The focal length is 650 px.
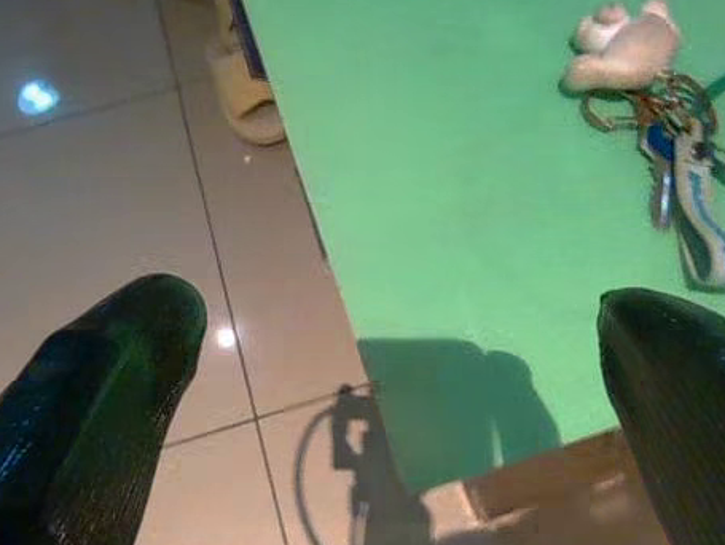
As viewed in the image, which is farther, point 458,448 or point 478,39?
point 478,39

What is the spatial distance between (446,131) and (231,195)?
0.698 metres

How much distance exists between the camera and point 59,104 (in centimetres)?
99.0

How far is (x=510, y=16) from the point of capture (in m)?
0.287

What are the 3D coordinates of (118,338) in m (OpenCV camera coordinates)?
(-0.029, 0.008, 0.077)

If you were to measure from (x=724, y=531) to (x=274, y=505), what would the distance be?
72.8cm

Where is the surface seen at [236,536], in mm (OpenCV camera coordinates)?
(-141, 297, 730)

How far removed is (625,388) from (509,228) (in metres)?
0.152

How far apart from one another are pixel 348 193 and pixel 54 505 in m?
0.195

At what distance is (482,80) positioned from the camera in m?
0.271

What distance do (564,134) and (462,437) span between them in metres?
0.127

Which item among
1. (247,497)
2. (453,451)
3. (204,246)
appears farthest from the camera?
(204,246)

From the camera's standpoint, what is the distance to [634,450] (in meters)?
0.092

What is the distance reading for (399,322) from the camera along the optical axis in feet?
0.736

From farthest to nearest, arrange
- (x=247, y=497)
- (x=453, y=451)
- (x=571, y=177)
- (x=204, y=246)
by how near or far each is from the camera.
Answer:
1. (x=204, y=246)
2. (x=247, y=497)
3. (x=571, y=177)
4. (x=453, y=451)

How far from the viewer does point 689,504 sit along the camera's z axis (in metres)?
0.077

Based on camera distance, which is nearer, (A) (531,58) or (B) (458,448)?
(B) (458,448)

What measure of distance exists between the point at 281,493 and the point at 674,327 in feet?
2.376

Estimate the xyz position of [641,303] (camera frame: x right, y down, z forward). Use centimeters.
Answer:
(3.9, 0.4, 9.2)

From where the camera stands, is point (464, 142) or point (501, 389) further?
point (464, 142)

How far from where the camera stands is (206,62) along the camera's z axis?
3.354 ft

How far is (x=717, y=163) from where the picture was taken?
249mm

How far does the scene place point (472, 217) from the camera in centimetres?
24.2
